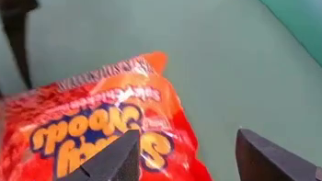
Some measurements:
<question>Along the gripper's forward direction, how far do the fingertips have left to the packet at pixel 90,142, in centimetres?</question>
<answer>6.4 cm</answer>
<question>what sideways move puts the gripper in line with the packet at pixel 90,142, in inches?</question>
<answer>Left by 2.2 in</answer>
